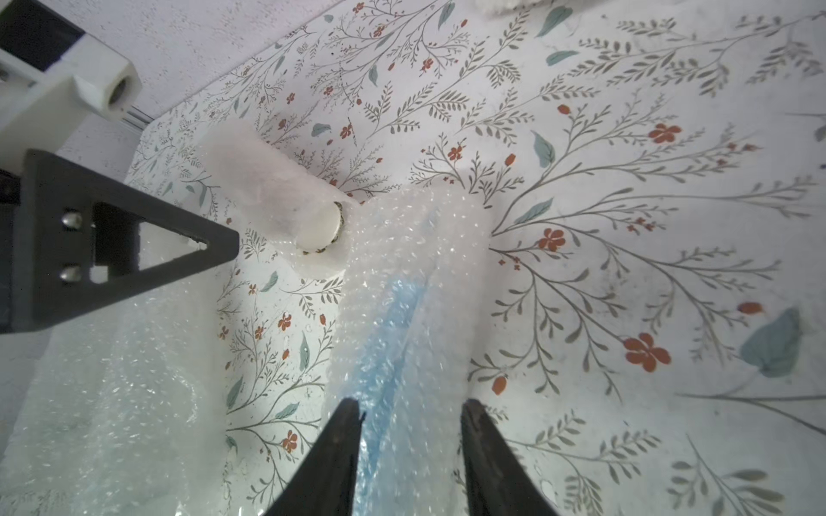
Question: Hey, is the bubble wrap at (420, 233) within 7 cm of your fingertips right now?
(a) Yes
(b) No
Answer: b

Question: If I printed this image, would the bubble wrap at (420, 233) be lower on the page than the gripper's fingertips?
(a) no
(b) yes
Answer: a

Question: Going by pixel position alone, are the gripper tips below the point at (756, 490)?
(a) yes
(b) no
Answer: b

